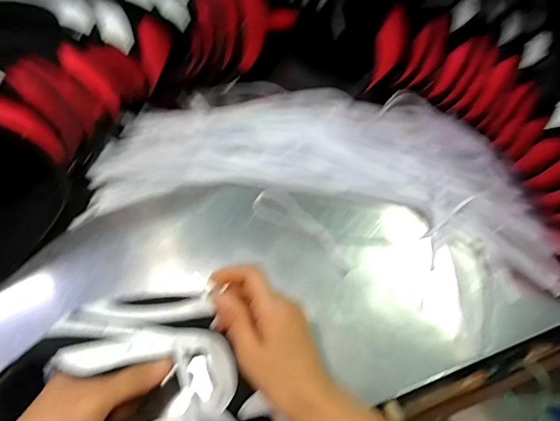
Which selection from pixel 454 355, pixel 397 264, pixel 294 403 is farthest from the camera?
pixel 397 264

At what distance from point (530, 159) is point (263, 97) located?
303mm

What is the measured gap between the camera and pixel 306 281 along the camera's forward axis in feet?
1.356

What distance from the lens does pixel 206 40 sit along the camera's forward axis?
44.2cm

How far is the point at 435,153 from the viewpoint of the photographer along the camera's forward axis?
45.8cm

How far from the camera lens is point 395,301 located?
406 mm

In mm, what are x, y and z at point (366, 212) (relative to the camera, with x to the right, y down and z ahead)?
(95, 2, 443)

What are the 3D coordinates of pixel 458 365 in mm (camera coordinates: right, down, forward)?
(171, 148, 382)

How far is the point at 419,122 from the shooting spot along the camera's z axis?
0.483 metres

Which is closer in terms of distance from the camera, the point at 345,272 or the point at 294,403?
the point at 294,403

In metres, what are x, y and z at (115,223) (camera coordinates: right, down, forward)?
(-0.180, 0.015, 0.439)

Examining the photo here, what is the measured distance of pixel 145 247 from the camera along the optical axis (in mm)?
430

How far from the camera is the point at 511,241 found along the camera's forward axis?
430 mm

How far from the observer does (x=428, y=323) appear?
0.396 meters

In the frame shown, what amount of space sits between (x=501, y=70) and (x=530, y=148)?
8.3 centimetres

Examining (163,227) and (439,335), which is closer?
(439,335)

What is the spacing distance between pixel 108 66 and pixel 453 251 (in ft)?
1.315

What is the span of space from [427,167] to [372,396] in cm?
25.0

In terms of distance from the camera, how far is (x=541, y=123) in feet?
1.188

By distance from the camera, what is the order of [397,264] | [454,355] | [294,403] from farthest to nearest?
[397,264] → [454,355] → [294,403]

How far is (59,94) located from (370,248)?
13.55 inches

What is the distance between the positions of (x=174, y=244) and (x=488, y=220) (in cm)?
33.9
